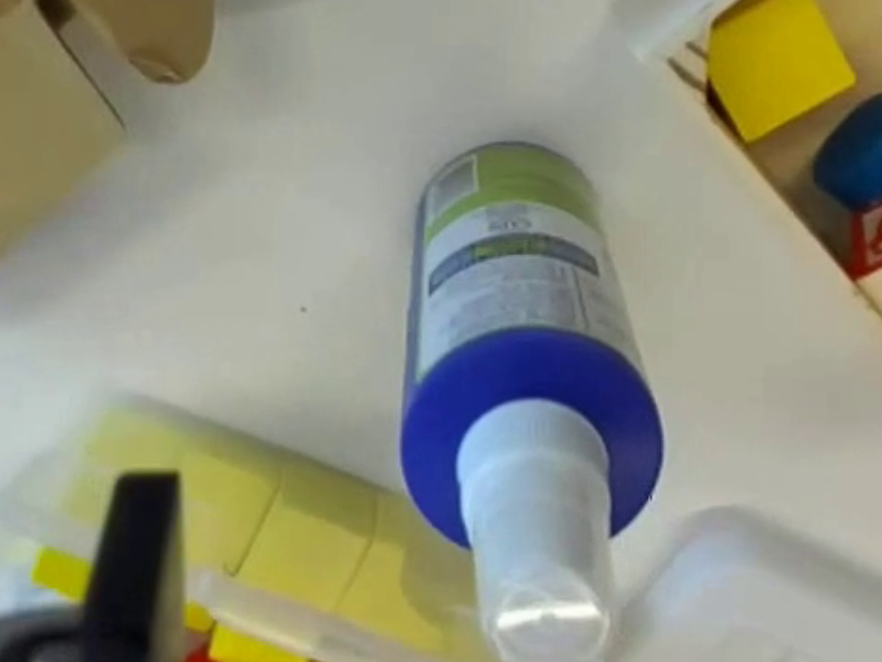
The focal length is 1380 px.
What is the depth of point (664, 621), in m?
0.445
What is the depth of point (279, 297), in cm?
41.4
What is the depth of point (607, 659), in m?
0.453
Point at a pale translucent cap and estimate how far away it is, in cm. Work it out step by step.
Position in the image: (528, 453)
Edge pixels: (470, 538), (609, 530)
Size in the image = sqrt((609 - 470)^2 + (538 - 530)^2) = 139 px
True size ≈ 2.4 cm
Depth = focal length * true size / size in the image = 1380 * 2.4 / 139 = 23.8 cm
